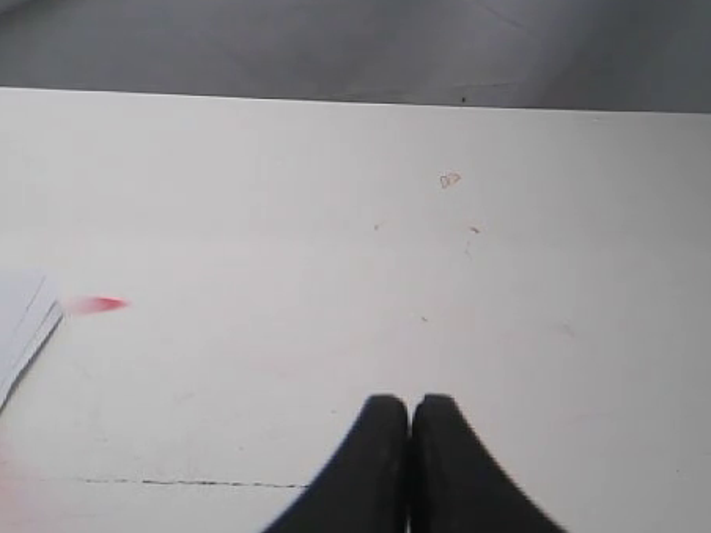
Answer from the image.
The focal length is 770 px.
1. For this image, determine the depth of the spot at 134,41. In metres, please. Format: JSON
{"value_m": 0.892}
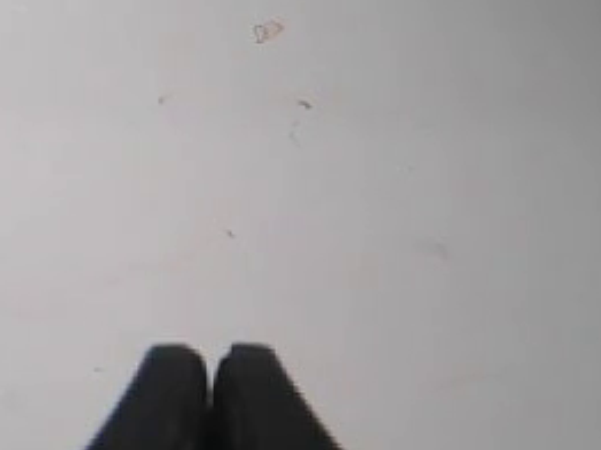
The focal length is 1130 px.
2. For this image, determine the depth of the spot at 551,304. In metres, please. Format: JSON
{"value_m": 0.406}
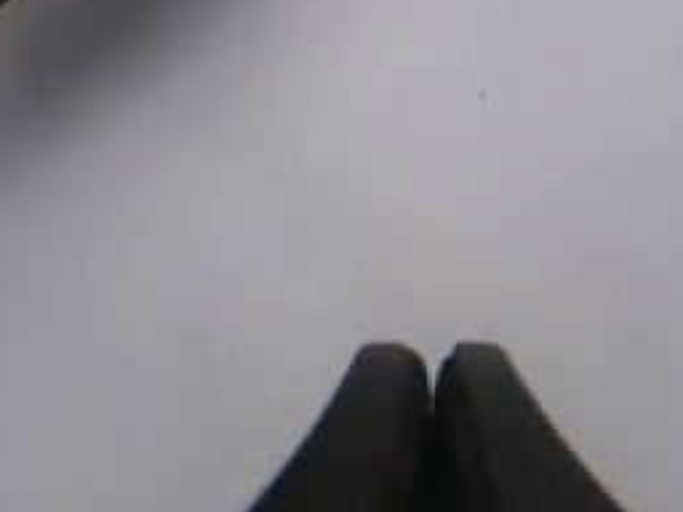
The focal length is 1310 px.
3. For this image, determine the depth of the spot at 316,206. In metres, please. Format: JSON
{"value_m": 0.301}
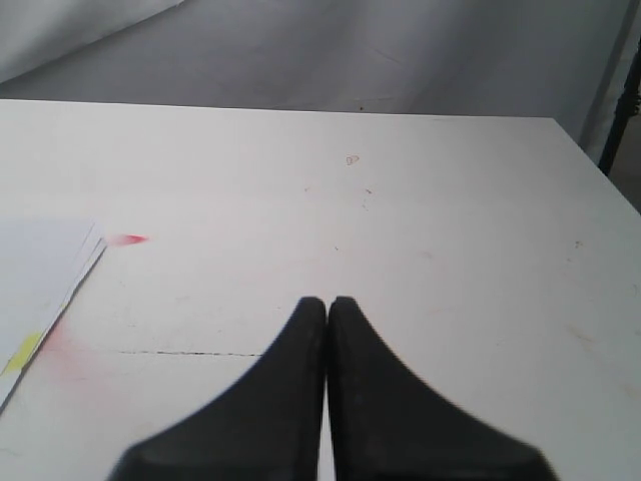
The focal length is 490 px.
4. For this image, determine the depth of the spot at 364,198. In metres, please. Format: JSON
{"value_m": 0.481}
